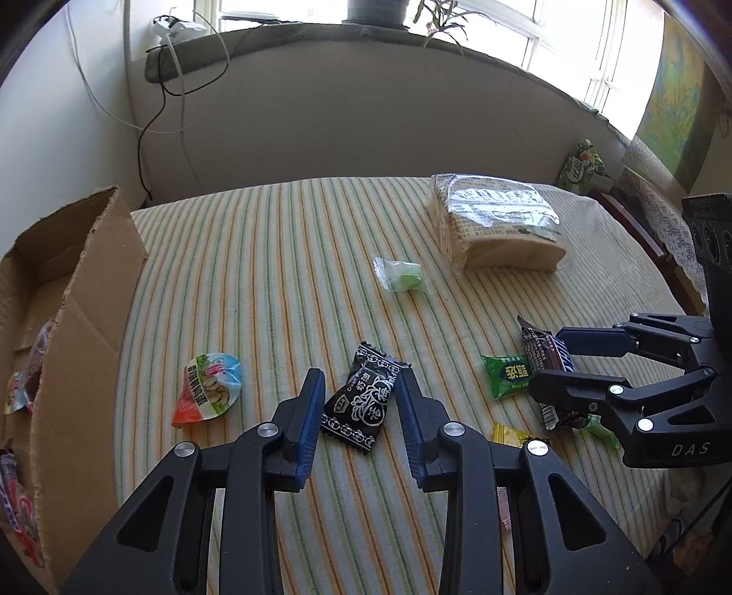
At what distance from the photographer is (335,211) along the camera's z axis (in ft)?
0.721

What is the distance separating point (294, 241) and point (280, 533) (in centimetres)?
17.7

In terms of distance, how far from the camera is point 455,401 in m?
0.133

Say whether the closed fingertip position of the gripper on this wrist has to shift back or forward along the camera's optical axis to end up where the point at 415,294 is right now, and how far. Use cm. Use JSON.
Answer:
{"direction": "forward", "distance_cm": 4.4}

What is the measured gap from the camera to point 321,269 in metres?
0.179

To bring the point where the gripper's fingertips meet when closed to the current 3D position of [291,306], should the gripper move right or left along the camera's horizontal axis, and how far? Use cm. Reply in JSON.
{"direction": "left", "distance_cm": 4.0}

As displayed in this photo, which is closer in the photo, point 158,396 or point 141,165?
point 158,396

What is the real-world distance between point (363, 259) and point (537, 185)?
0.314 meters

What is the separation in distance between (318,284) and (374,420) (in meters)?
0.088

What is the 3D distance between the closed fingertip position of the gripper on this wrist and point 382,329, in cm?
3.5

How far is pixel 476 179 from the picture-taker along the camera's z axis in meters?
0.205

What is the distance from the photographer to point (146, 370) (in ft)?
0.397

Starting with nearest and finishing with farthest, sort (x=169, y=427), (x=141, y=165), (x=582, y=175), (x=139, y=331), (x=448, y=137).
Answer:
(x=169, y=427), (x=139, y=331), (x=141, y=165), (x=448, y=137), (x=582, y=175)

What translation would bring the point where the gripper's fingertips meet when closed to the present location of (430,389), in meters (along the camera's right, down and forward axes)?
(0.036, 0.009, 0.006)

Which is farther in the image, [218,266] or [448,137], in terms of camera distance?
[448,137]

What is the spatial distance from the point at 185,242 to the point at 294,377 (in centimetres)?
14.2

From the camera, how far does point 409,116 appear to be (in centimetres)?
49.5

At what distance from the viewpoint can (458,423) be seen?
0.081 meters

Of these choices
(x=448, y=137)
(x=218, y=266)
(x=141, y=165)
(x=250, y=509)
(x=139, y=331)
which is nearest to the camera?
(x=250, y=509)

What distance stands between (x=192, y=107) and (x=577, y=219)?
0.652 meters

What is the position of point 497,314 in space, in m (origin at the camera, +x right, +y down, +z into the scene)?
(0.091, 0.006, 0.172)

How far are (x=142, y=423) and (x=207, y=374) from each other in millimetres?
53

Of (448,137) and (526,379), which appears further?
(448,137)

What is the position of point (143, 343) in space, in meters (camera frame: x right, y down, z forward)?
(-0.130, 0.023, 0.130)

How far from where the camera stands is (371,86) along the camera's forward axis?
430 millimetres

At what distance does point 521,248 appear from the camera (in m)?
0.181

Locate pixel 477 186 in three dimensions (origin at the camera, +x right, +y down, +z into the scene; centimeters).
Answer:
(9.4, -9.5, 19.9)
